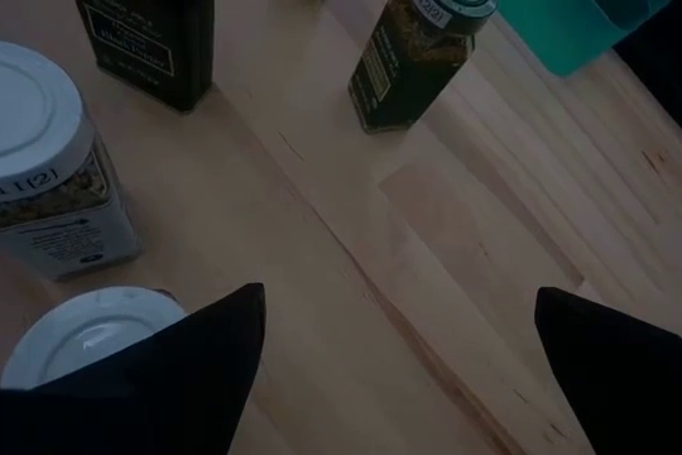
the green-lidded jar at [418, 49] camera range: 21 centimetres
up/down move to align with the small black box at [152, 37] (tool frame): up 7 centimetres
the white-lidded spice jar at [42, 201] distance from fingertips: 12 centimetres
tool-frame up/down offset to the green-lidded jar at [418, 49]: up 7 centimetres
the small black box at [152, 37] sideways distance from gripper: left 11 centimetres
